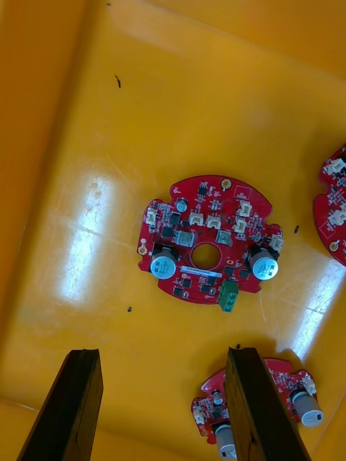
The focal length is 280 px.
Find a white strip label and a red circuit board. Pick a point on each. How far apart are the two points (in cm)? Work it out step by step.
White strip label: at (187, 269), depth ≈ 19.2 cm
Red circuit board: at (209, 196), depth ≈ 17.5 cm
Offset across the image ≈ 5.0 cm
Depth offset = 19.2 − 17.5 = 1.7 cm
Distance = √(offset across the image² + depth offset²) = √(5.0² + 1.7²) = 5.3 cm
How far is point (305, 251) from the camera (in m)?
0.195
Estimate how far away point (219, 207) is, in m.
0.177
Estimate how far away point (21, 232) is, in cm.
19.3
